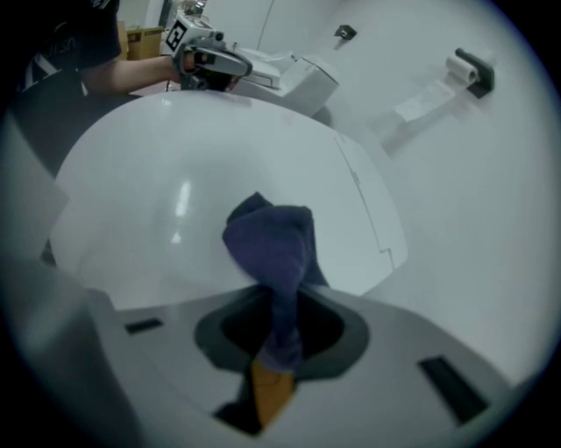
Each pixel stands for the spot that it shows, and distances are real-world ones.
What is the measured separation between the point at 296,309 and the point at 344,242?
0.12m

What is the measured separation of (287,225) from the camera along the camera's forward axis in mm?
112

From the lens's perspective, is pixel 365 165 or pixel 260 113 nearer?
pixel 260 113

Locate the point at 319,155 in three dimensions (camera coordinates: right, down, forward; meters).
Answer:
(0.071, -0.126, 0.234)

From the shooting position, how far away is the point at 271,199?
151 mm

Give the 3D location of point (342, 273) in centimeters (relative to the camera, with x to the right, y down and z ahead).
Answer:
(7.9, 6.9, 15.9)

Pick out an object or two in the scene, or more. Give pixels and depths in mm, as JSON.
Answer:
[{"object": "cloth", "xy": [271, 255], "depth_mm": 103}, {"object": "lid", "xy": [175, 183], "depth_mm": 108}]

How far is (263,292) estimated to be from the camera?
8.7cm

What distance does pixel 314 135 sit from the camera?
25.9 centimetres

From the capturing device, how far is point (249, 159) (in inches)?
6.20

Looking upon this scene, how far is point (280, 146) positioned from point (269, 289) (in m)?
0.20

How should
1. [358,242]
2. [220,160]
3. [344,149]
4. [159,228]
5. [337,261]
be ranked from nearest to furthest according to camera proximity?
[159,228] < [220,160] < [337,261] < [358,242] < [344,149]

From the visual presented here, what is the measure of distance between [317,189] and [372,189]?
202mm

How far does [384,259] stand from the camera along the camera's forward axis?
0.707 ft

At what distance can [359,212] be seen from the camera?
22.5cm

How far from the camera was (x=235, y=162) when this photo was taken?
0.15 m

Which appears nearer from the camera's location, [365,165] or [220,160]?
[220,160]

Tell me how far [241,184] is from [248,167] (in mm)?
27
